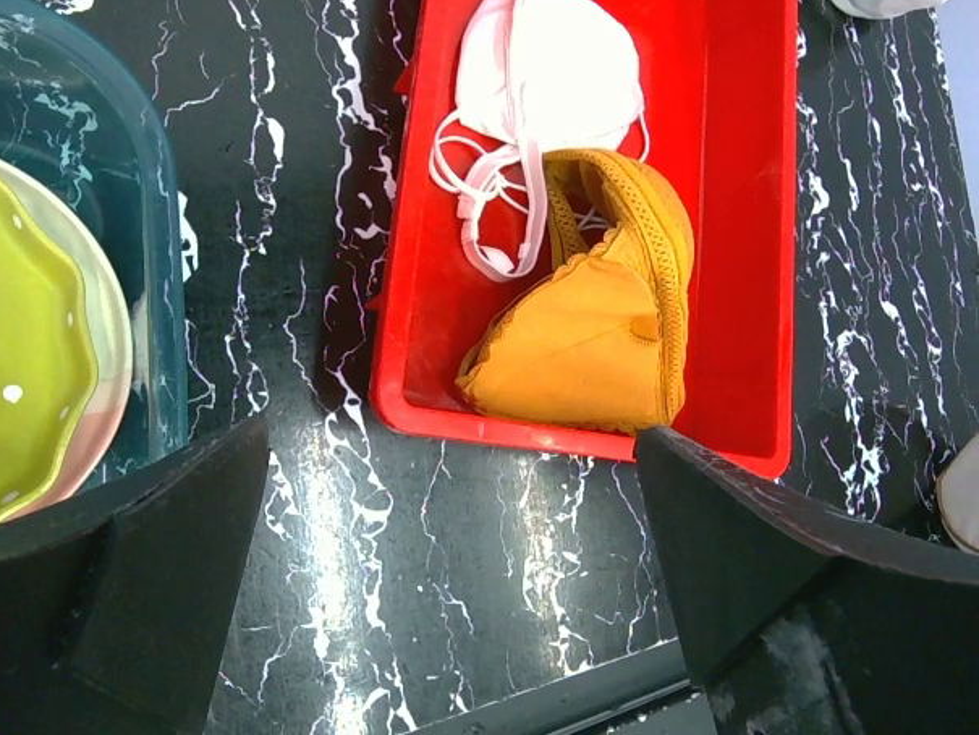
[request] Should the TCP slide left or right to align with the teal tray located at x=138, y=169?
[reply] Left
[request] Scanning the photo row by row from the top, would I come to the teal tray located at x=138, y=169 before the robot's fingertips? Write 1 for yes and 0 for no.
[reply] 1
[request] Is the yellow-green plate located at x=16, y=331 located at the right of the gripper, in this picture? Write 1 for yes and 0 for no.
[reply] 0
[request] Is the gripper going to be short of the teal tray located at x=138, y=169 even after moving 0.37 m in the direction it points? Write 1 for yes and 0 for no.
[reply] 0
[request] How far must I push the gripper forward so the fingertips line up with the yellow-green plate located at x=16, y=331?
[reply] About 0.112 m
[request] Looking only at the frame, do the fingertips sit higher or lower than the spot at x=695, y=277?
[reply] Lower
